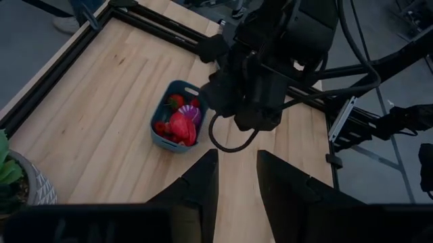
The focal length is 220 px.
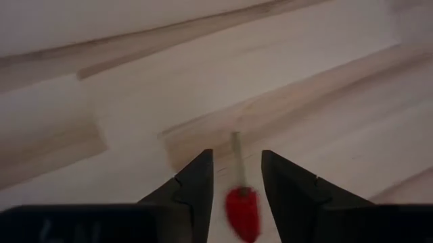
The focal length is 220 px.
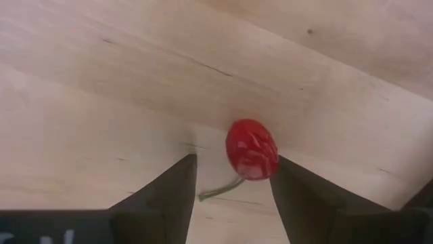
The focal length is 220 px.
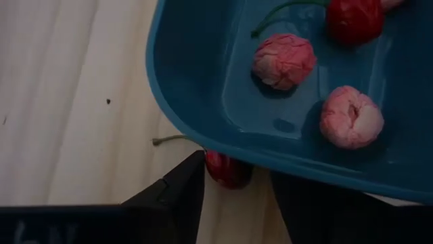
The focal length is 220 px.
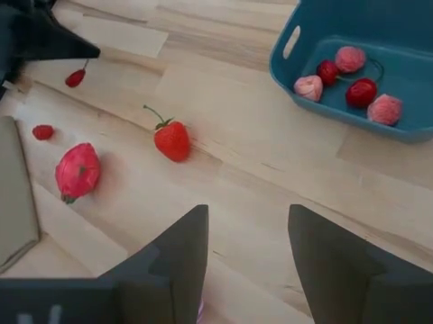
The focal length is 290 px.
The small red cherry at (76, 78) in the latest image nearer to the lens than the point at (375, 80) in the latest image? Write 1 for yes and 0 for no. 0
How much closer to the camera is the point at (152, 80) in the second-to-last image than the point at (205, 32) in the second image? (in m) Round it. 0.06 metres.
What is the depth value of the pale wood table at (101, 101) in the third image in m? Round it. 0.09 metres.
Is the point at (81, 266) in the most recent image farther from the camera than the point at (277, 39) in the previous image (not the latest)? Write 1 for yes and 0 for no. 1
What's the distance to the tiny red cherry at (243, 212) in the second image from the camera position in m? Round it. 0.13 metres.
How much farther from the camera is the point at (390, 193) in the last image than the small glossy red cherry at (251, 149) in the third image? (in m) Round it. 0.15 metres.
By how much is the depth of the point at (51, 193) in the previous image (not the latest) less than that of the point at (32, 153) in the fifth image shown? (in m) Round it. 0.35 metres.
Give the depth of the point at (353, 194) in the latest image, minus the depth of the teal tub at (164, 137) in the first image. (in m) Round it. -0.20 metres.
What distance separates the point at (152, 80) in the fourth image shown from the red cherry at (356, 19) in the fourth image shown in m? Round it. 0.09 metres.
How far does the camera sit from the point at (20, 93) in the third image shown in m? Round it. 0.08 metres.
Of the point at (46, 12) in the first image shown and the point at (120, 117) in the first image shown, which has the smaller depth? The point at (120, 117) in the first image shown.
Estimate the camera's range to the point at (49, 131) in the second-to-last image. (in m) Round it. 0.12 metres.
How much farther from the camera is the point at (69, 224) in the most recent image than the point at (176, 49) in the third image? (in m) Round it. 0.30 metres.
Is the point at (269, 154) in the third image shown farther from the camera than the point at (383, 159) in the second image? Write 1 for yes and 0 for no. 0
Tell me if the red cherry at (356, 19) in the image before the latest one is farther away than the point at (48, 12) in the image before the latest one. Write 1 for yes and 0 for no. 0
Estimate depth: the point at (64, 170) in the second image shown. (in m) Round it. 0.12 metres.
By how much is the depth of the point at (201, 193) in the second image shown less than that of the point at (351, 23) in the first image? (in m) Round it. 3.37 metres.
